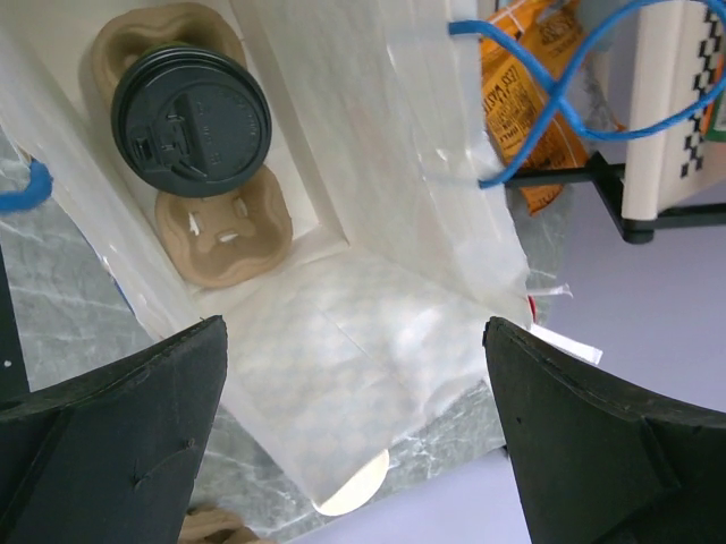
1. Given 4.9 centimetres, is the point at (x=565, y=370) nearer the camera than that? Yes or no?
No
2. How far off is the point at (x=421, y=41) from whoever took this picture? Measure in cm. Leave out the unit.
19.0
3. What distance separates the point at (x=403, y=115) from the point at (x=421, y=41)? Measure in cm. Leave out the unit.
4.3
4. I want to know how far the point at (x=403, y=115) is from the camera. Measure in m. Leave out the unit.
0.228
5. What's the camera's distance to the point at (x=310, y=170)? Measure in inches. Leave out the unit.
16.5
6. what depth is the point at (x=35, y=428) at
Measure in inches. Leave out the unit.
2.5
